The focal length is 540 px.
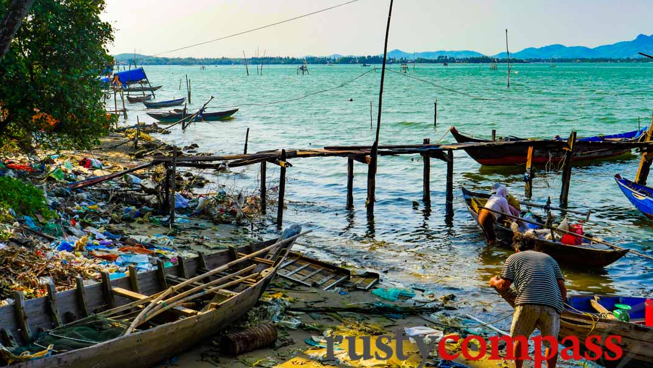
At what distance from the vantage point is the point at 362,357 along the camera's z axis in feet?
23.8

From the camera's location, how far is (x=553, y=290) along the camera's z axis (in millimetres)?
6225

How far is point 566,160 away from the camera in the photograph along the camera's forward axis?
17103mm

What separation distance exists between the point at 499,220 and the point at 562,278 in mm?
6932

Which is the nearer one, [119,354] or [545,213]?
[119,354]

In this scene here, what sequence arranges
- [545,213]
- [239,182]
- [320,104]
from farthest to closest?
[320,104] > [239,182] > [545,213]

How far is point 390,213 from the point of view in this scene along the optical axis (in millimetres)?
16968

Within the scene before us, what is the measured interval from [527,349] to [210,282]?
4489 millimetres

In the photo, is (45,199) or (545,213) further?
(545,213)

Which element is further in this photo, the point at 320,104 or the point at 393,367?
the point at 320,104

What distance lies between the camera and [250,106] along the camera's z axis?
59.8 m

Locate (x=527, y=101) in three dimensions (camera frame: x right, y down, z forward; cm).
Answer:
(2206, -907, 5946)

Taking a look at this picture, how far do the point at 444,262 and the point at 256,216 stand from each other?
5.83 metres

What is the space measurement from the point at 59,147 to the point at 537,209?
1420 cm

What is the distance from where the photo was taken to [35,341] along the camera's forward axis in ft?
19.9

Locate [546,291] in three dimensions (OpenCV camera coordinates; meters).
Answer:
(2.53, 1.24, 6.21)

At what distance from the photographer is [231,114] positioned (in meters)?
43.9

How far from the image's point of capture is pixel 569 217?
654 inches

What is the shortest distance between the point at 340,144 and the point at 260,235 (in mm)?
19465

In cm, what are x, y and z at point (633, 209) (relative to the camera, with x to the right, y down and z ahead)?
(984, 82, 1726)

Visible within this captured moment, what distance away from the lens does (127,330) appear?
245 inches

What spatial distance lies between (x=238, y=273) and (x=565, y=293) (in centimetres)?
466

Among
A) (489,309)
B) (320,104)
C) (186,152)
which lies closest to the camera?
(489,309)
